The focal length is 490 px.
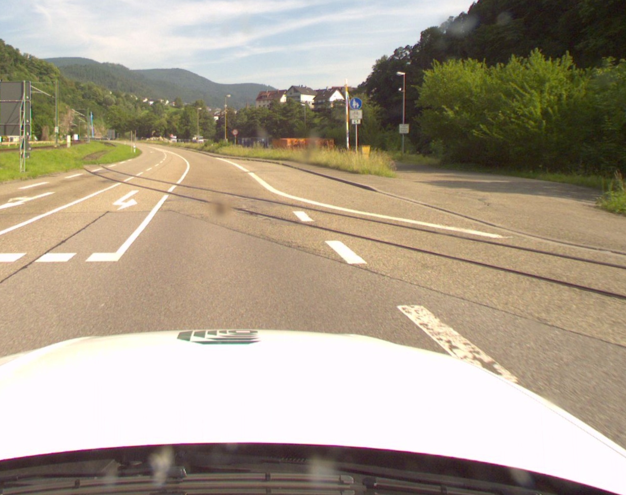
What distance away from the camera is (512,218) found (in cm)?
1040

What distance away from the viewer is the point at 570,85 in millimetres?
29338

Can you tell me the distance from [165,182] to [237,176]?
409 centimetres

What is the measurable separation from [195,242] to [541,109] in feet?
79.4

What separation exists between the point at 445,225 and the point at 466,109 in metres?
23.9

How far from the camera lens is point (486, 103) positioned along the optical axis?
3082cm

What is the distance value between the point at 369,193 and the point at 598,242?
23.3ft

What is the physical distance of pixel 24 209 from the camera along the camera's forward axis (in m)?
10.4

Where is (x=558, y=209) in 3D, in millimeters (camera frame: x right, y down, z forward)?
(5014, -918, 11768)

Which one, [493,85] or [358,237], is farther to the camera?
[493,85]

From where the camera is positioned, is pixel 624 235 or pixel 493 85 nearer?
pixel 624 235

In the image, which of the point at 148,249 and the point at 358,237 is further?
the point at 358,237

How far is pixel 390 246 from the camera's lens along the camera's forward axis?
7.45 m

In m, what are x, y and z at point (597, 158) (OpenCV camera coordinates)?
(12.44, -4.20, 25.00)

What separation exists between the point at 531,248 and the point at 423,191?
7471mm

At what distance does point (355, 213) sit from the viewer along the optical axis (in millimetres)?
10752

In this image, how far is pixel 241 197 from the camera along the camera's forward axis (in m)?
13.2

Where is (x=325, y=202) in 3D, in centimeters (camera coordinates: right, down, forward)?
(24, -110, 1243)

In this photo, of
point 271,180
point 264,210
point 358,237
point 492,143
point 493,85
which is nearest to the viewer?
point 358,237

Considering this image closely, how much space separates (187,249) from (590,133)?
979 inches

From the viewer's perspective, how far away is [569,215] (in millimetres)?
10847

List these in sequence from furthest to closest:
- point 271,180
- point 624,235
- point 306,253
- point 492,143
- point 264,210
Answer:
point 492,143
point 271,180
point 264,210
point 624,235
point 306,253

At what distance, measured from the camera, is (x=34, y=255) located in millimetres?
6055
